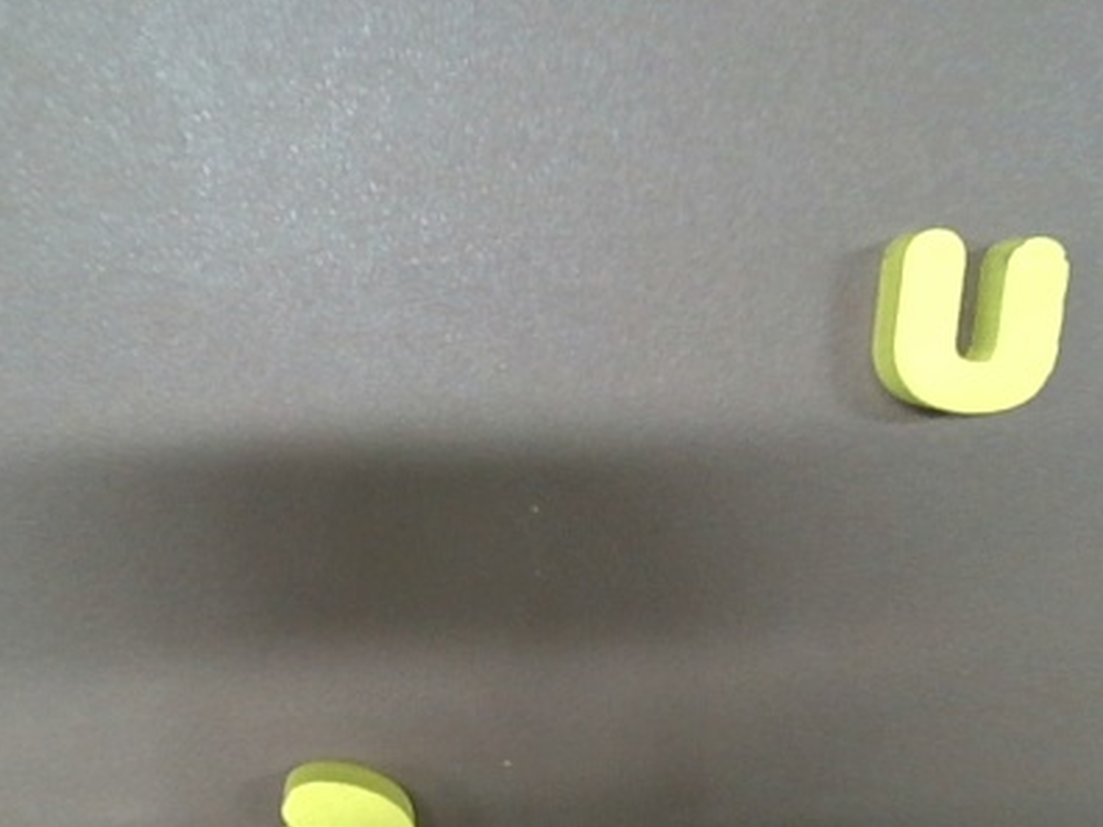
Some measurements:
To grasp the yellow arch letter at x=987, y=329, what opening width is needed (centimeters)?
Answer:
roughly 2.5cm
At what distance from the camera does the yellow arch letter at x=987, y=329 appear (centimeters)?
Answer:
Depth: 14.8cm.
